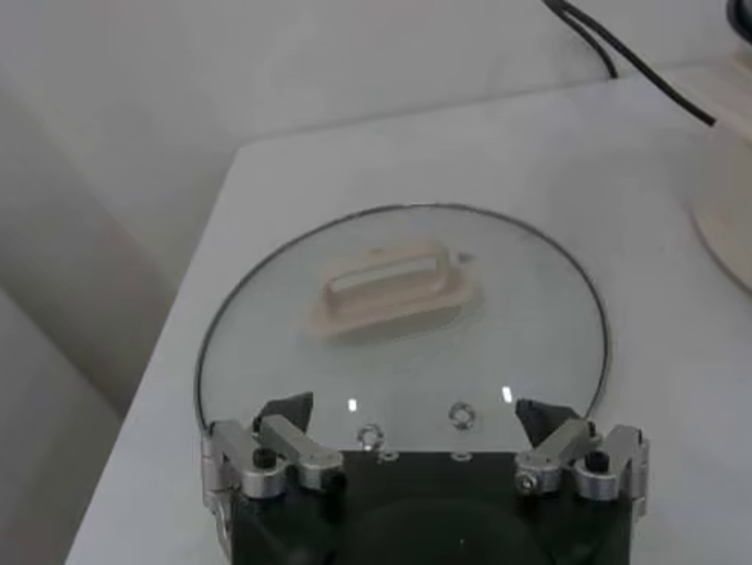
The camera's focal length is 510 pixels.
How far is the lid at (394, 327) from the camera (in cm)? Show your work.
Actual size ≈ 28.4 cm
Edge pixels: (211, 327), (606, 327)
Apparent size = 606 − 211 = 395 px
Depth = focal length × actual size / apparent size = 510 × 28.4 / 395 = 36.7 cm
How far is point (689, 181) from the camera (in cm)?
42.4
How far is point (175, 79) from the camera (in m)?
0.562
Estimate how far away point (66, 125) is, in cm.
58.8
